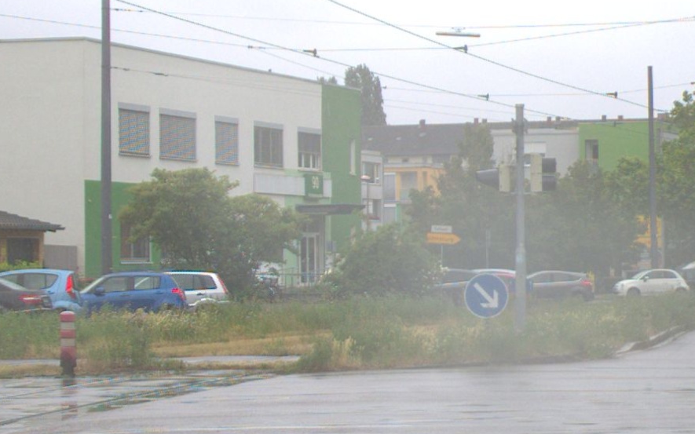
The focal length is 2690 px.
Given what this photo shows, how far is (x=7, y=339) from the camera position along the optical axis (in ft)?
136

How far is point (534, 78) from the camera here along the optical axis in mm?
36008

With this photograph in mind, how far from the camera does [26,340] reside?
42.5m

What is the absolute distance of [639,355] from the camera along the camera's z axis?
38.2 meters

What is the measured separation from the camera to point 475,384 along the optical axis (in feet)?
95.3

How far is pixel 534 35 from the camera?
36.0 metres

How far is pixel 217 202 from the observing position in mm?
77302
